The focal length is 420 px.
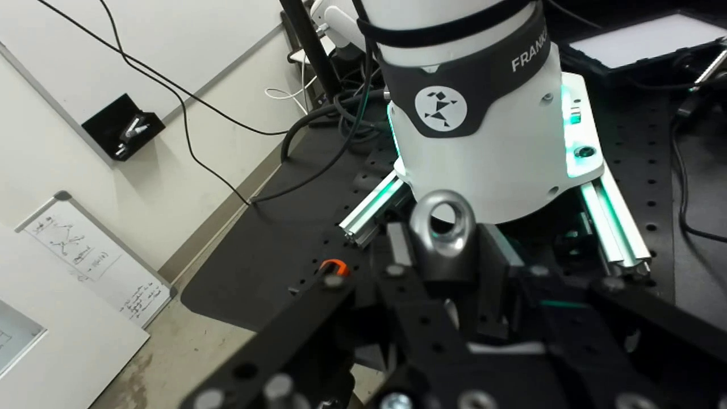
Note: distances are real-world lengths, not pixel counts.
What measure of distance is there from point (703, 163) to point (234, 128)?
1.683 meters

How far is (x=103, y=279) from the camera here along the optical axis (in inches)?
56.81

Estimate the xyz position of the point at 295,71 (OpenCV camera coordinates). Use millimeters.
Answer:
(-321, -634, 1993)

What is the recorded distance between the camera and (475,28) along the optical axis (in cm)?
25.3

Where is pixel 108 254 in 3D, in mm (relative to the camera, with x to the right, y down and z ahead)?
(-880, 173, 1443)

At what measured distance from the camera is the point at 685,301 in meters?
0.285

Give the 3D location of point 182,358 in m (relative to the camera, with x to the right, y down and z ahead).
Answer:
(-0.617, 0.530, 1.430)

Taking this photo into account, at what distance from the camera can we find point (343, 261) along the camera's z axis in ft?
1.350

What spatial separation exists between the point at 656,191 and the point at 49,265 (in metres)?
1.518

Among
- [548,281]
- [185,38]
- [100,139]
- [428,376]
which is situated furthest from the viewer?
[185,38]

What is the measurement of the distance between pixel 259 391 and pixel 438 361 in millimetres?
36

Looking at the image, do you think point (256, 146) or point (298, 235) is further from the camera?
point (256, 146)

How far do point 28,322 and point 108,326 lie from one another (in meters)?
0.217

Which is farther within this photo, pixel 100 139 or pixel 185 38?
pixel 185 38

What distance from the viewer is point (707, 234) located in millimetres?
298

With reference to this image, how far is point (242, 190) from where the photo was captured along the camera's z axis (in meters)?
1.873

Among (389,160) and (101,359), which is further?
(101,359)

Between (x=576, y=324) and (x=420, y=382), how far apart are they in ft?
0.135

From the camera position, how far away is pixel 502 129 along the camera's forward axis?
0.962 ft

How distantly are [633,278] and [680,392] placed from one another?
8.82 inches

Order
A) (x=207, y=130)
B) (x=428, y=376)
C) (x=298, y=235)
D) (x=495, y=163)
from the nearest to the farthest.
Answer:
1. (x=428, y=376)
2. (x=495, y=163)
3. (x=298, y=235)
4. (x=207, y=130)

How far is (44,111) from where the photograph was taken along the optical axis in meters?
1.257

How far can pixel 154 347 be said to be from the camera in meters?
1.511
